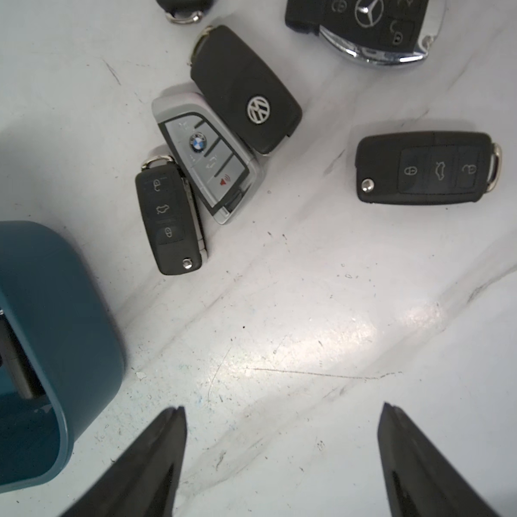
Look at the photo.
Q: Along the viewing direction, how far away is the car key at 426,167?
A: Close to 14.1 cm.
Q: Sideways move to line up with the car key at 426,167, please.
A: Should be 6.8 cm to the right.
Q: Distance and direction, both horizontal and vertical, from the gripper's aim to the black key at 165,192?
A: It needs 7.2 cm to the left and 4.3 cm up.
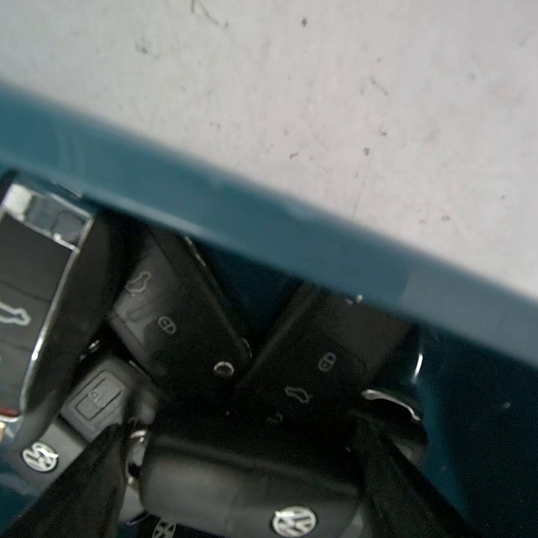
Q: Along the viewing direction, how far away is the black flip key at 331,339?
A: Close to 8.1 cm.
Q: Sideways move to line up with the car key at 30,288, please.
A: Should be 4.5 cm to the left.
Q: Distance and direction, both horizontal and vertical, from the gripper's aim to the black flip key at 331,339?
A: It needs 2.3 cm to the right and 3.6 cm up.
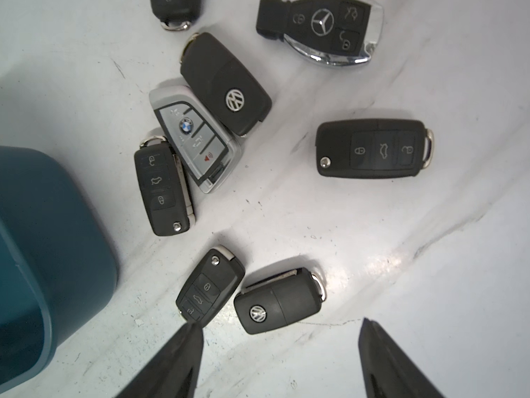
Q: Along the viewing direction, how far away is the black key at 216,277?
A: Close to 17.4 cm.
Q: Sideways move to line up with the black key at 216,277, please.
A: Should be 5.0 cm to the left.
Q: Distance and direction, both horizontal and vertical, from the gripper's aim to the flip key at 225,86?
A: It needs 3.8 cm to the left and 8.0 cm up.
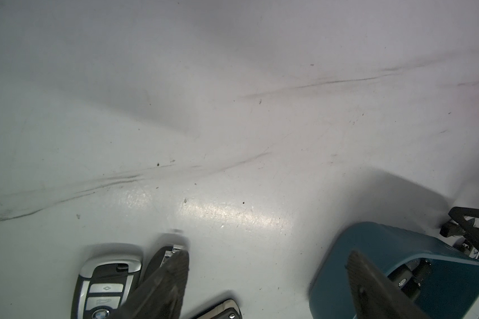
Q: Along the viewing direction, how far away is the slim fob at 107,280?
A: Close to 14.5 cm.
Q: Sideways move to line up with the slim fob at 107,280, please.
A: Should be 11.9 cm to the left.
